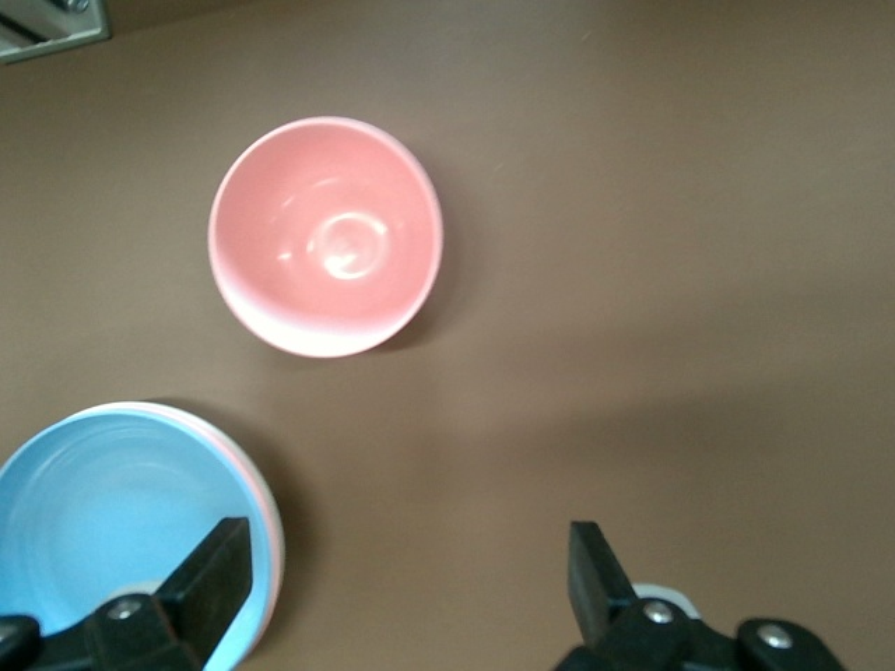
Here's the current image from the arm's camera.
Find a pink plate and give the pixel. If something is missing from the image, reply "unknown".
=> <269, 520>
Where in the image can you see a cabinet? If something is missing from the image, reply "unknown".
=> unknown
